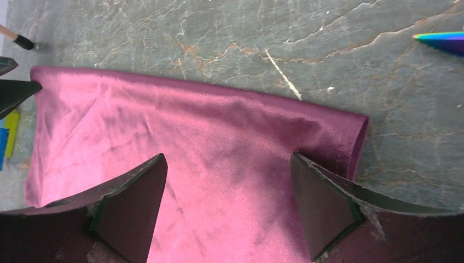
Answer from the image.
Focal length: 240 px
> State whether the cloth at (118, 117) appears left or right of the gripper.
To center on the cloth at (118, 117), the arm must translate left.
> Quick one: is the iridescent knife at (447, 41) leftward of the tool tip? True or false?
false
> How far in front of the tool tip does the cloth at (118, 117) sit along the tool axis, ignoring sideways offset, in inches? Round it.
Along where the gripper points, the separation between its tips and the cloth at (118, 117) is 4 inches.
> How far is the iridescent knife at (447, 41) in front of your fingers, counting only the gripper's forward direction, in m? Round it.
Measured along the approach axis, the fingertips are short of the iridescent knife at (447, 41) by 0.02 meters.
